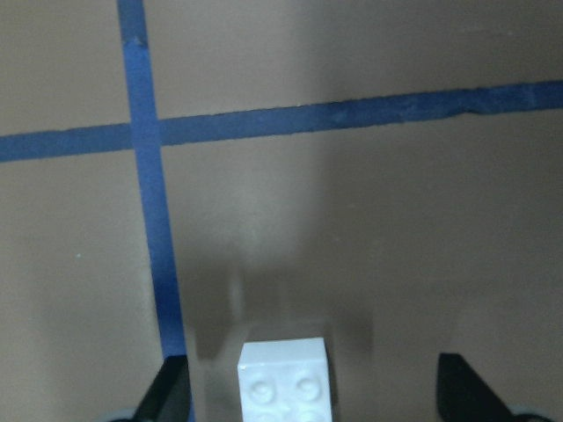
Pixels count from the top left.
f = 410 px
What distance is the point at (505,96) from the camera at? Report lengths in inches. Somewhere near 5.9 in.
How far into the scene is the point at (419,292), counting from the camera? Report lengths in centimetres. It's roughly 15.9 cm from the lens.
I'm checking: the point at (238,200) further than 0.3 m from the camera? No
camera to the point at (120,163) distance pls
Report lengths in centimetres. About 15.9 cm.
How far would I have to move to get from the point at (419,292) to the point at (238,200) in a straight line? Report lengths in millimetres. 79 mm
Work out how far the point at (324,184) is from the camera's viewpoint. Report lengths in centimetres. 15.6 cm, roughly.
